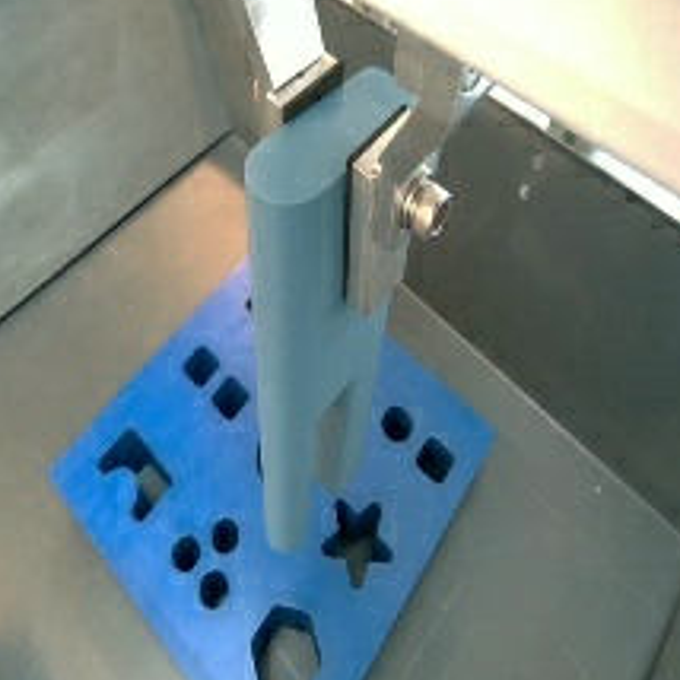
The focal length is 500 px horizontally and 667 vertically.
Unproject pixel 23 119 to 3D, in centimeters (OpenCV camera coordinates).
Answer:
(-27.4, -14.4, 41.4)

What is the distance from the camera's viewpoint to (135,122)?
0.49m

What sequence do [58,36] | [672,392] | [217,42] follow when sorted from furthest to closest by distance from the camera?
1. [217,42]
2. [58,36]
3. [672,392]

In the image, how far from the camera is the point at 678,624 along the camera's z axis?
1.178 feet

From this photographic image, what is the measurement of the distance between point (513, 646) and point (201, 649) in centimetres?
21.7

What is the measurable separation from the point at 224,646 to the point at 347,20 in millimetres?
375

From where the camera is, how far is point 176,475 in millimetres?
340

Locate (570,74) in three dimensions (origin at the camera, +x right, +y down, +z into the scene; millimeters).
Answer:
(30, -26, 67)

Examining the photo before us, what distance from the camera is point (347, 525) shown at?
0.35m

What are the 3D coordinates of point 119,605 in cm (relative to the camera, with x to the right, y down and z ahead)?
(-16.1, 14.5, 34.7)

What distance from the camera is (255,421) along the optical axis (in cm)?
36.3

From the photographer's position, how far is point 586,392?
1.341ft

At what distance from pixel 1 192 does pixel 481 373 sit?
1.448ft

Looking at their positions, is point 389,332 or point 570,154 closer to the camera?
point 570,154

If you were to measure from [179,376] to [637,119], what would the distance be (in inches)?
13.86

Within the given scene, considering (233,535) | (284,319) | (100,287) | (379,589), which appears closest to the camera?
(284,319)

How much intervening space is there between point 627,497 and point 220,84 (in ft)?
1.65

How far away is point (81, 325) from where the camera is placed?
0.45 meters

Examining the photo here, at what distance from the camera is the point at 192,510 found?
33.1cm

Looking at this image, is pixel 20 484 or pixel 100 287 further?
pixel 100 287

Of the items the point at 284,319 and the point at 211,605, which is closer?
the point at 284,319

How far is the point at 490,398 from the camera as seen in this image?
17.35 inches

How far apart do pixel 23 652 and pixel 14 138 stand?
31.3 centimetres
